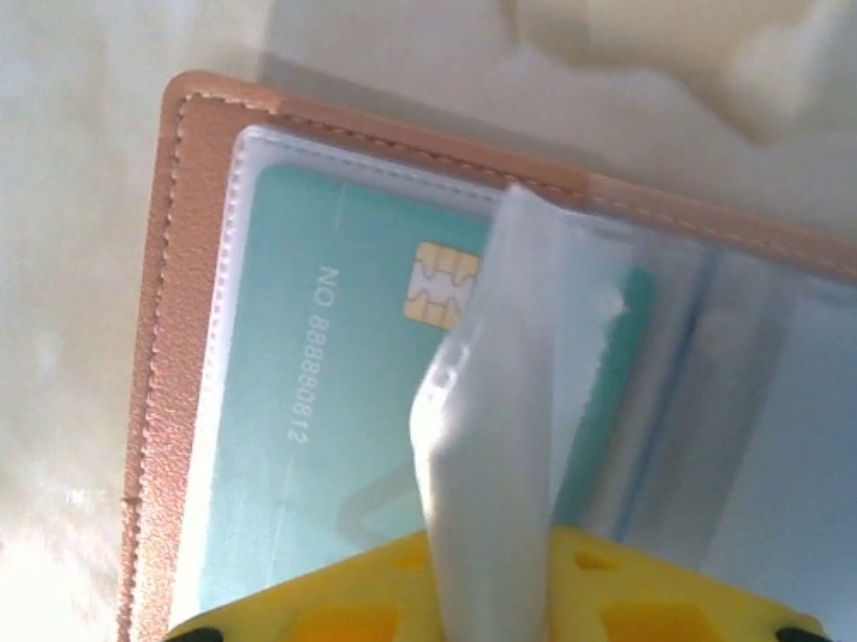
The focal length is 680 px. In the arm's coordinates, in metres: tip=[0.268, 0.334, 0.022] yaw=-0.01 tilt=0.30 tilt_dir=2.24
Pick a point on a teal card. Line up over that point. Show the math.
Teal card: at (358, 275)
Where the gripper would land: (502, 559)
Error right in the image ≈ -0.020 m
Error up in the image ≈ 0.039 m
Image right, in the arm's axes = (cos(yaw), sin(yaw)) = (cos(-0.01), sin(-0.01)) = (1.000, -0.010)
Image up, in the arm's axes = (-sin(yaw), cos(yaw)) = (0.010, 1.000)
Move = error right × image right + error up × image up = -0.020 × (1.000, -0.010) + 0.039 × (0.010, 1.000) = (-0.020, 0.039) m
Target = tip + move = (0.268, 0.334) + (-0.020, 0.039) = (0.248, 0.373) m
Length of the move = √((-0.020)² + 0.039²) = 0.044 m
Already lined up (within 0.02 m)? 0.044 ≥ 0.02, so no
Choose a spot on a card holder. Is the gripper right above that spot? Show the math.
Card holder: at (744, 275)
Where the gripper would land: (502, 559)
Error right in the image ≈ 0.031 m
Error up in the image ≈ 0.039 m
Image right, in the arm's axes = (cos(yaw), sin(yaw)) = (cos(-0.01), sin(-0.01)) = (1.000, -0.010)
Image up, in the arm's axes = (-sin(yaw), cos(yaw)) = (0.010, 1.000)
Move = error right × image right + error up × image up = 0.031 × (1.000, -0.010) + 0.039 × (0.010, 1.000) = (0.031, 0.039) m
Target = tip + move = (0.268, 0.334) + (0.031, 0.039) = (0.299, 0.373) m
Length of the move = √(0.031² + 0.039²) = 0.050 m
Lined up (within 0.02 m)? 0.050 ≥ 0.02, so no
